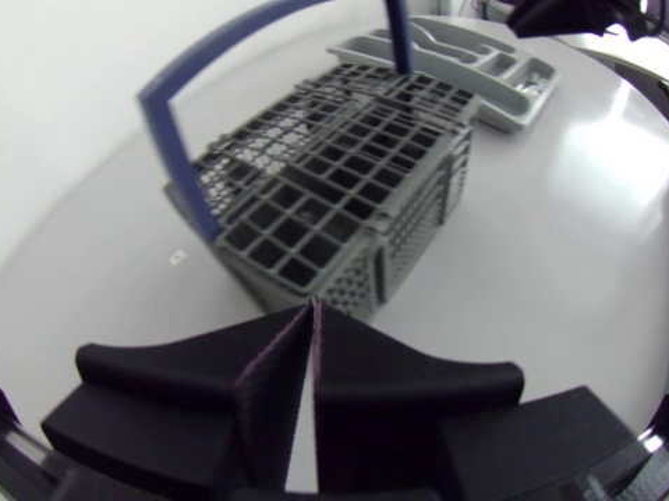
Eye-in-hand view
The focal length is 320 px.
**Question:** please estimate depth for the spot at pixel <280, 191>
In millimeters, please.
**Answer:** The depth is 178 mm.

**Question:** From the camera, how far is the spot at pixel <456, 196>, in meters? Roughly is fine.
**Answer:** I'd estimate 0.29 m.

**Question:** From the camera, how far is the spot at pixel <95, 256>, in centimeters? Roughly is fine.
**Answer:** Looks like 34 cm.

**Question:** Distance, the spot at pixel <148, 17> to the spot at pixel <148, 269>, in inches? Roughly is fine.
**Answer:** I'd say 20 in.

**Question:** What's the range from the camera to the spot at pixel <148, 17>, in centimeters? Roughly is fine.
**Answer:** 41 cm, roughly.

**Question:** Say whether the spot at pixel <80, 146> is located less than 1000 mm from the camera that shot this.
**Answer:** Yep

